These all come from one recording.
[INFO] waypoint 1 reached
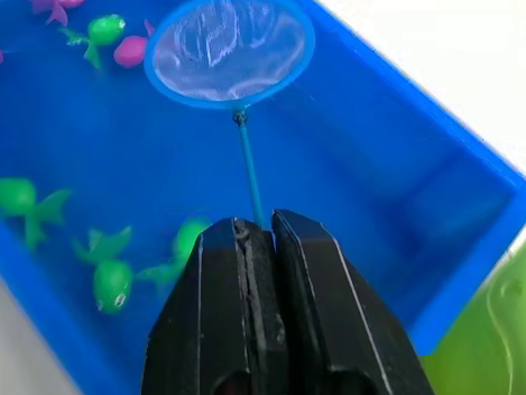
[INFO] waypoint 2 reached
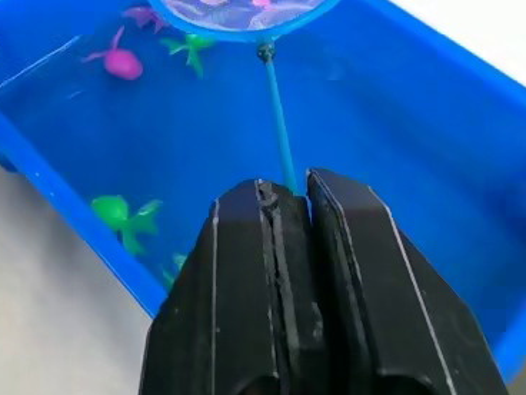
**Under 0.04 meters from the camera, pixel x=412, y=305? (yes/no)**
No

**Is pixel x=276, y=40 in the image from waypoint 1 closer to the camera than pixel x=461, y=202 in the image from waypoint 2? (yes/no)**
Yes

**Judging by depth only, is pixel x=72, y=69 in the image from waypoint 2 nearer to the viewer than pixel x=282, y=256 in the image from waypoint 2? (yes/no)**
No

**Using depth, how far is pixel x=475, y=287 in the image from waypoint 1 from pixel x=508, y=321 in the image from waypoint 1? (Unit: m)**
0.020

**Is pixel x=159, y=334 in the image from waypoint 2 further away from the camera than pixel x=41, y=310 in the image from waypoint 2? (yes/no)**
No

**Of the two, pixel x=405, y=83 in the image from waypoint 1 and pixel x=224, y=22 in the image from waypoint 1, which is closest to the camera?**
pixel x=224, y=22 in the image from waypoint 1

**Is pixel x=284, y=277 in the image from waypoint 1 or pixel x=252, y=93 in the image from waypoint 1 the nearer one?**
pixel x=284, y=277 in the image from waypoint 1

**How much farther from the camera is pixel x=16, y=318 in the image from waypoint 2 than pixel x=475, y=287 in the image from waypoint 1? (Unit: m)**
0.101

